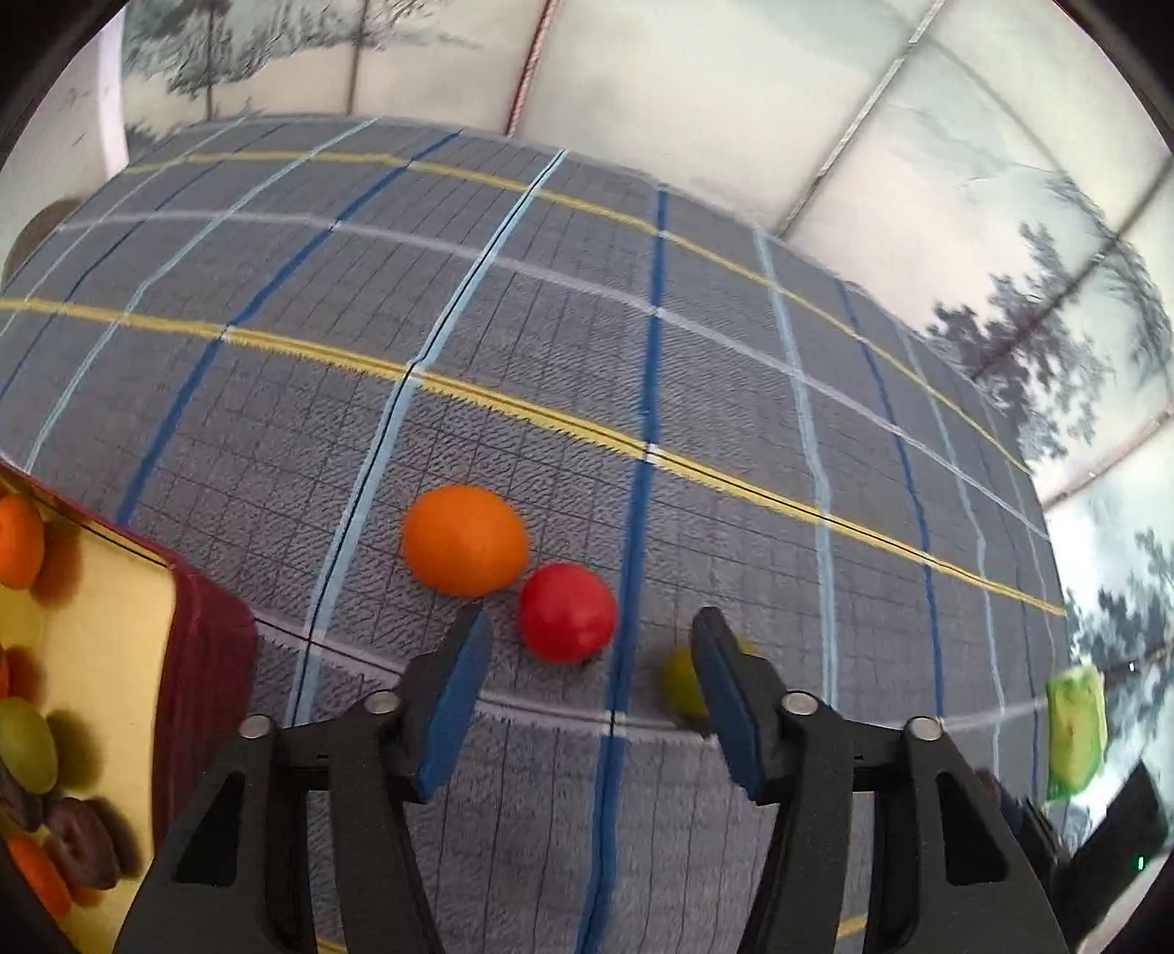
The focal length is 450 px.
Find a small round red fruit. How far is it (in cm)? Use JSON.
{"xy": [566, 613], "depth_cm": 12.9}
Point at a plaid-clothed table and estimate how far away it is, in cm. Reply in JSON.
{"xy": [734, 382], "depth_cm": 23.9}
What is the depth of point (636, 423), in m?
0.201
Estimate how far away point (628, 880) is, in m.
0.112
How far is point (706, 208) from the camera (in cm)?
36.4
